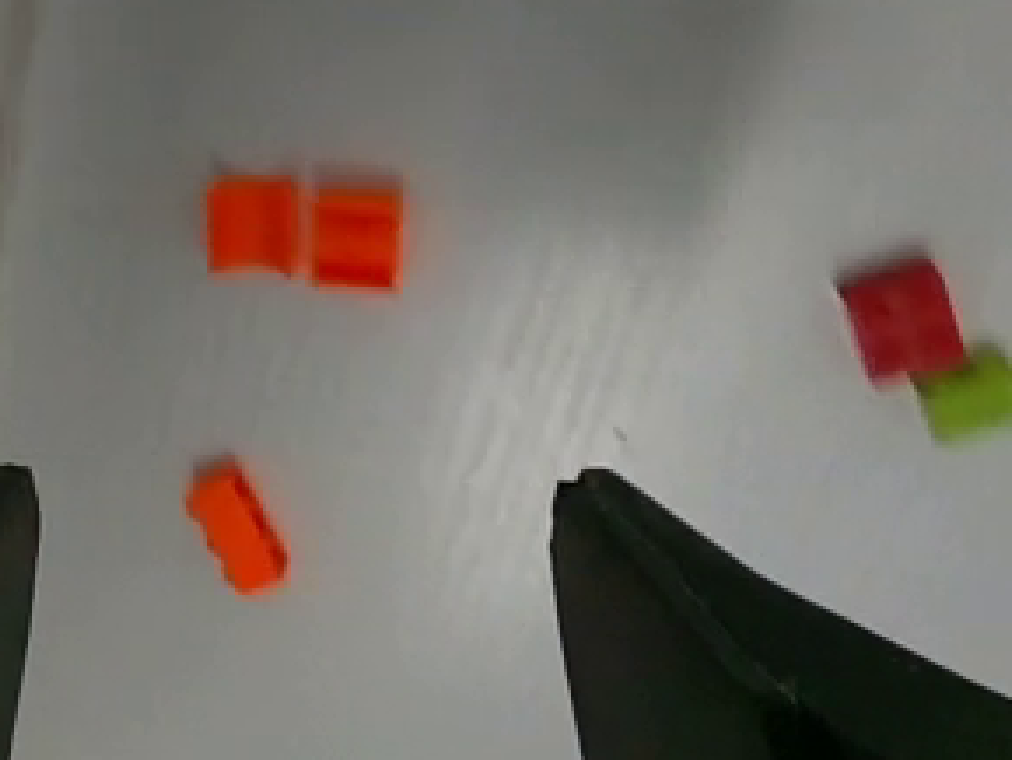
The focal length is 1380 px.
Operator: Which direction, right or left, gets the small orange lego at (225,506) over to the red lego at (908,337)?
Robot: Right
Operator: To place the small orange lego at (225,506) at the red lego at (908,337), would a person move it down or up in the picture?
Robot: Up
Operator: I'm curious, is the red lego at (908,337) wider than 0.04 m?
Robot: No
